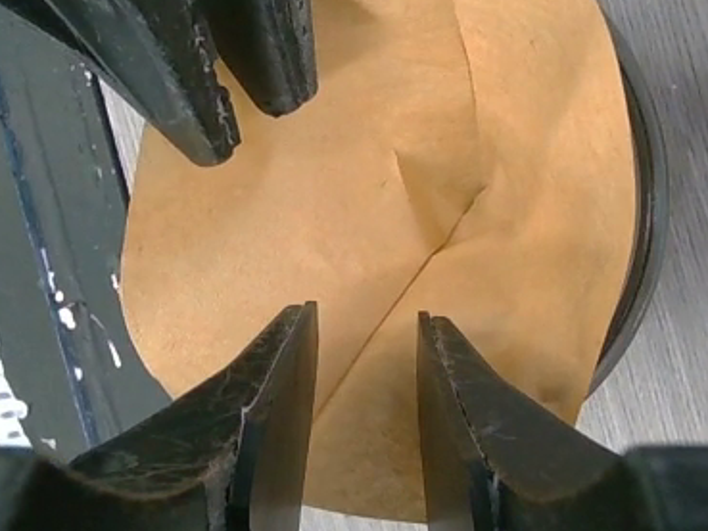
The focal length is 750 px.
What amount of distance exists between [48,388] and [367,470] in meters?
0.315

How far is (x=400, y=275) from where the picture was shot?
0.564 feet

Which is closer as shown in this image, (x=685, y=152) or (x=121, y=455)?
(x=121, y=455)

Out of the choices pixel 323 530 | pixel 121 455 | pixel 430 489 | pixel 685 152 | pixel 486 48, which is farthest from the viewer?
pixel 323 530

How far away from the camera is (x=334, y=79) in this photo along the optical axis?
6.44 inches

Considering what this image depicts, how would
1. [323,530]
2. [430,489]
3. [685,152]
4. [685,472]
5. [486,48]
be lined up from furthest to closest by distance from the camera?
1. [323,530]
2. [685,152]
3. [486,48]
4. [430,489]
5. [685,472]

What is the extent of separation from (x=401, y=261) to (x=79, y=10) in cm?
8.7

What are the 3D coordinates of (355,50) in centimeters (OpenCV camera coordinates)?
(0.0, -4.5, 15.7)

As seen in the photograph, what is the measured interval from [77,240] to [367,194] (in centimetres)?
25.8

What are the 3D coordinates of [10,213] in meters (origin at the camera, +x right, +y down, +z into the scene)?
(-0.181, -0.028, 0.399)

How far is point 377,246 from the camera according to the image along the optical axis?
0.565 feet

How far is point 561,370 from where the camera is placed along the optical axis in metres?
0.131

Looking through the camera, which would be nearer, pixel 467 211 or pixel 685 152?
pixel 467 211

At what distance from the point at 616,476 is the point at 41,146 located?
0.396 meters

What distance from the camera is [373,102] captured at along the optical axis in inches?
6.62

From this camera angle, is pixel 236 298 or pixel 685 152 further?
pixel 685 152

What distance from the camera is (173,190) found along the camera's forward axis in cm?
15.1

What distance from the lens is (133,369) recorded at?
15.19 inches

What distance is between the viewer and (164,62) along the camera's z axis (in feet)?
0.368

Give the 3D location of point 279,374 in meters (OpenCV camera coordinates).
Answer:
(-0.011, 0.015, 0.108)

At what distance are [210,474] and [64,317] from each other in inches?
14.03

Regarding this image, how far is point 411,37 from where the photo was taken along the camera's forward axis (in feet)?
0.496

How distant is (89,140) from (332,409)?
0.905 feet
